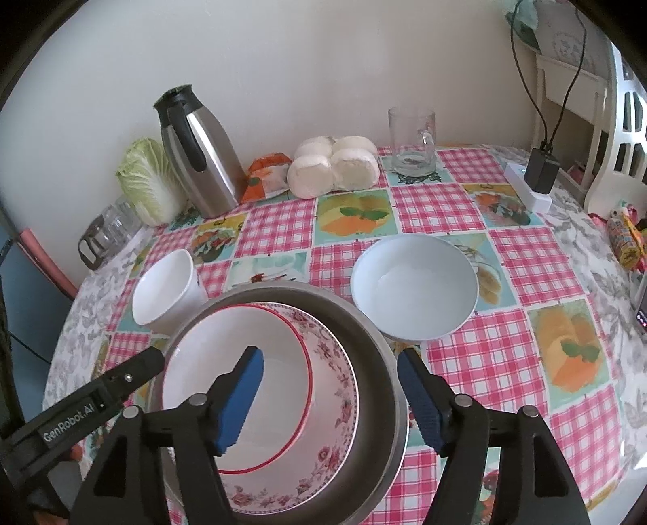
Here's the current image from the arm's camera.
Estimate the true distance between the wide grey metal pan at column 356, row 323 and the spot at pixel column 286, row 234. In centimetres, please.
21.7

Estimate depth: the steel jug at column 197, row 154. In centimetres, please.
30.7

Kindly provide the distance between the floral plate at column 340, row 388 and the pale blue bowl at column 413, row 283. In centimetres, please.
12.4

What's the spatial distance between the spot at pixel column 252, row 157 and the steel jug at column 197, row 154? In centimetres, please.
25.3

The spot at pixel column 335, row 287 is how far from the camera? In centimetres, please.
28.3

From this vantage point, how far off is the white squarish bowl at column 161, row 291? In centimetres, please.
31.1

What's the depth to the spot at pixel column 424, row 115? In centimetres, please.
30.7

